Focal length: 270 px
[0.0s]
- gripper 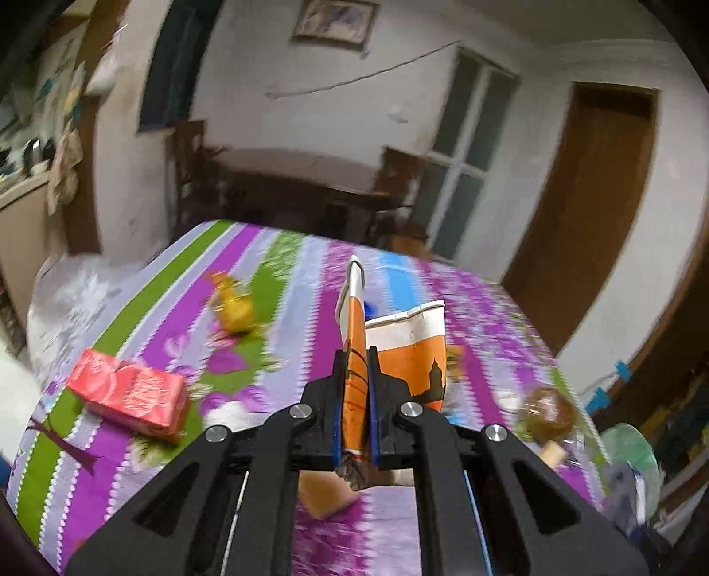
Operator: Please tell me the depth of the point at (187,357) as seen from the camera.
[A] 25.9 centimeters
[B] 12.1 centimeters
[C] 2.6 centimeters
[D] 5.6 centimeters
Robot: A
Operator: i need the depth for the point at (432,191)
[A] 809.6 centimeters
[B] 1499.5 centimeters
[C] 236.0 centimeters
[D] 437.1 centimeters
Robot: C
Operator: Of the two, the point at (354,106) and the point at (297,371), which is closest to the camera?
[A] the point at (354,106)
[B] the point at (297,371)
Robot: B
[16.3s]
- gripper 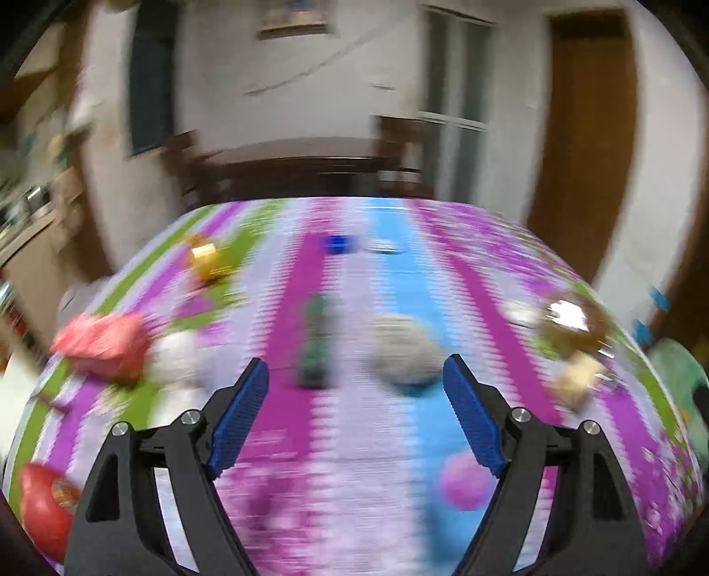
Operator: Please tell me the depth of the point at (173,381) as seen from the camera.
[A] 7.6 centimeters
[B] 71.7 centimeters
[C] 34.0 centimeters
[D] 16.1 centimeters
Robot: D
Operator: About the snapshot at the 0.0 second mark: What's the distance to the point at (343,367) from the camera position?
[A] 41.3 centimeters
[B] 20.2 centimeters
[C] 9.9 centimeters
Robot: C
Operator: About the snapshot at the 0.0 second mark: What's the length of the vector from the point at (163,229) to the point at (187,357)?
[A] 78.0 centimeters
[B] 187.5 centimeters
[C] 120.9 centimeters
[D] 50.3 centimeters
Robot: B
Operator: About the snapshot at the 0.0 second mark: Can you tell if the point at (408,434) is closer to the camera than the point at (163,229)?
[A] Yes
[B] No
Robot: A
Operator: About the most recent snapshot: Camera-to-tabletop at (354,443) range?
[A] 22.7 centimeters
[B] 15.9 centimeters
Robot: B
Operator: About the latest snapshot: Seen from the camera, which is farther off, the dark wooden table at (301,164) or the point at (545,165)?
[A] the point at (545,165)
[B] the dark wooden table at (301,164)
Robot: A
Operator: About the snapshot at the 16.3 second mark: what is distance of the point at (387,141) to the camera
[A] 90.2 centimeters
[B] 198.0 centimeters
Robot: B
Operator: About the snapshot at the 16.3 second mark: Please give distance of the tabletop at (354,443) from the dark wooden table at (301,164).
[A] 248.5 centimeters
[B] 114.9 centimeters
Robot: B
